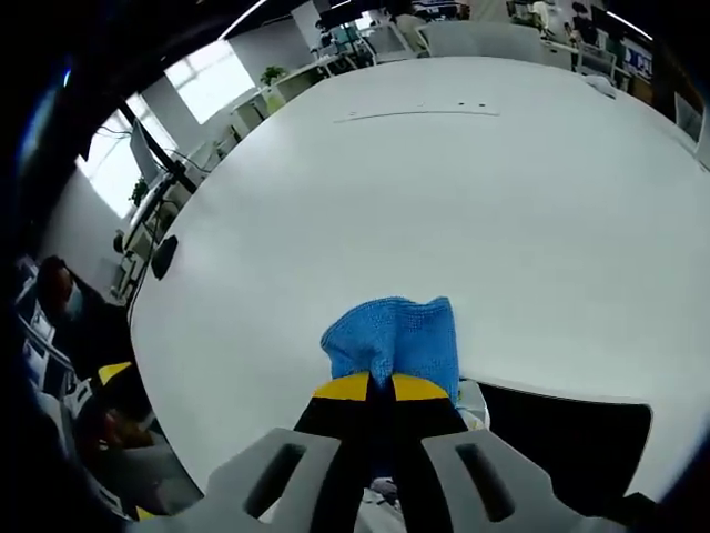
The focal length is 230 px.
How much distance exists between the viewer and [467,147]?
22.6cm

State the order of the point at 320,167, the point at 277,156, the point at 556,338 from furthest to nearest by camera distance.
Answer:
the point at 277,156 > the point at 320,167 > the point at 556,338

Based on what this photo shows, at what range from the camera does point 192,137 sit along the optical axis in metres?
2.694

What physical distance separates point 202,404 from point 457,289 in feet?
0.861

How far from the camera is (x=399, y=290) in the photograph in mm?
166

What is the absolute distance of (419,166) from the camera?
23.0 cm

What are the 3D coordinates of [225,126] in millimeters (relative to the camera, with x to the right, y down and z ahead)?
(-2562, -2616, 3039)

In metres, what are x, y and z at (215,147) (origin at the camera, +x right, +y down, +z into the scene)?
(-2.726, -2.222, 3.105)

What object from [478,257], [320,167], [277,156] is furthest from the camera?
[277,156]

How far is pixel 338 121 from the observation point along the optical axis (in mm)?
371

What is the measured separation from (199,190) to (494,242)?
695 millimetres

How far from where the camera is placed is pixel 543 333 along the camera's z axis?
11.6 cm

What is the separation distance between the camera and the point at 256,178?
13.87 inches

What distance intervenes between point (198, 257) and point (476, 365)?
0.384 meters

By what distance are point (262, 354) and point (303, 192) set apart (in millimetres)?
195

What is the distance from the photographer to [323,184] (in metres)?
0.265

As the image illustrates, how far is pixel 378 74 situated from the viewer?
1.775 feet

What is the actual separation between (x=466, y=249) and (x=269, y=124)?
0.702m

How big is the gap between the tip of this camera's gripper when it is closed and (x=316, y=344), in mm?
62

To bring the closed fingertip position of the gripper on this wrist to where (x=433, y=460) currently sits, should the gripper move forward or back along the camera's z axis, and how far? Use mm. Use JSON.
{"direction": "back", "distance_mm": 81}

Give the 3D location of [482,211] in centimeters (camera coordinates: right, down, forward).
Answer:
(9.7, -5.0, 17.7)

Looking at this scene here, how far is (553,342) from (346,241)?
0.183 metres

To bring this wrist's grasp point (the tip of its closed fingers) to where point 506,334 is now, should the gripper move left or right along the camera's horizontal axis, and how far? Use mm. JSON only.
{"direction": "right", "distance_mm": 77}

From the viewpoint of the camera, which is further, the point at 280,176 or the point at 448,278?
the point at 280,176

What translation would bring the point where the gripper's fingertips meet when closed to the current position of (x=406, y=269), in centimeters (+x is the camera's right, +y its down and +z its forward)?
(1.8, -5.7, 4.5)

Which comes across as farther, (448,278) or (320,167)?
(320,167)

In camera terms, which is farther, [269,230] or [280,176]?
[280,176]
